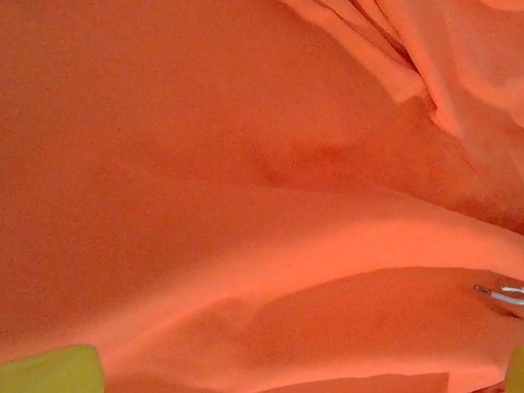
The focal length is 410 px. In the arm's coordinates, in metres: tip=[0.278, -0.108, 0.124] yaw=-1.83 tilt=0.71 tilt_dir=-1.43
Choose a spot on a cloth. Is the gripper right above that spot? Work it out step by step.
Cloth: at (287, 172)
Going straight down, the gripper lands at: (161, 267)
Offset right in the picture: about 0.062 m
Offset up in the picture: about 0.034 m
Picture right, in the arm's axes = (cos(yaw), sin(yaw)) = (cos(-1.83), sin(-1.83)) = (-0.256, -0.967)
Picture up, in the arm's axes = (-sin(yaw), cos(yaw)) = (0.967, -0.256)
Move = offset right * picture right + offset up * picture up = 0.062 * (-0.256, -0.967) + 0.034 * (0.967, -0.256) = (0.017, -0.069) m
Goal = tip + move = (0.278, -0.108) + (0.017, -0.069) = (0.295, -0.177) m
Length of the move = sqrt(0.017^2 + (-0.069)^2) = 0.071 m
Lined up (within 0.02 m)? 0.071 >= 0.02, so no
